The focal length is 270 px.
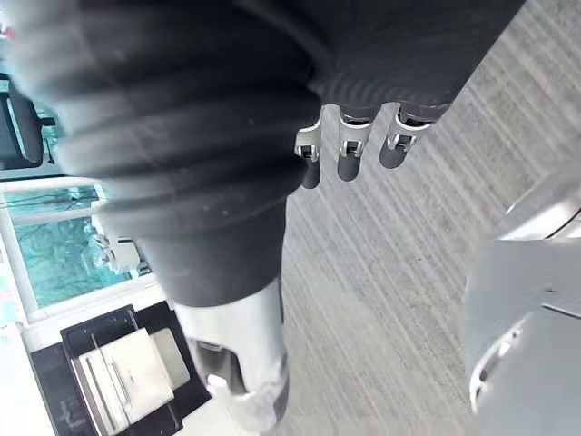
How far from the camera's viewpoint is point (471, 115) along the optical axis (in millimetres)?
502

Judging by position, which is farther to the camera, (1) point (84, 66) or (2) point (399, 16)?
(2) point (399, 16)

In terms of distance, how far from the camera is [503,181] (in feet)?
1.628

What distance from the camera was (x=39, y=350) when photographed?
3.915 feet

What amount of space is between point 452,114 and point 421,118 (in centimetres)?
50.2

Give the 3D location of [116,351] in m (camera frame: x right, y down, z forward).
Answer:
(-0.649, 0.480, 1.063)

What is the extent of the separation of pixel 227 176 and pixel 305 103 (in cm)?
2.5

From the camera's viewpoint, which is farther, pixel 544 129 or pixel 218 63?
pixel 544 129

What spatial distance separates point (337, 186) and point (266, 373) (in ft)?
2.257

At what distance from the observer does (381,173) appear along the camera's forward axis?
2.106 feet

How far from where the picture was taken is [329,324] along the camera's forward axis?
2.908ft

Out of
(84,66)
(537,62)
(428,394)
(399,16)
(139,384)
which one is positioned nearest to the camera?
(84,66)

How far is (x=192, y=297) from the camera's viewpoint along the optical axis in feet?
0.209

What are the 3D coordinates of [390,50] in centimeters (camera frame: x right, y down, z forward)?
(2.8, -4.6, 7.1)

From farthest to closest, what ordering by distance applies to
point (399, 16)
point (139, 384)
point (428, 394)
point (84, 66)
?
1. point (139, 384)
2. point (428, 394)
3. point (399, 16)
4. point (84, 66)

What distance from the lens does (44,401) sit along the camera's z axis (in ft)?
3.632

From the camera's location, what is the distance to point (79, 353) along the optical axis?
3.284 feet

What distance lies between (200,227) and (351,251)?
73.2cm

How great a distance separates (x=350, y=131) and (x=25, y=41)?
133mm

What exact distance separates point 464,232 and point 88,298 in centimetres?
166.0

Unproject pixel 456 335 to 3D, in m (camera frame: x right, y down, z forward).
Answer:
(0.397, 0.248, 0.633)

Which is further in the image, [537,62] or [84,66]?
[537,62]

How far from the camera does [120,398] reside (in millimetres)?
994
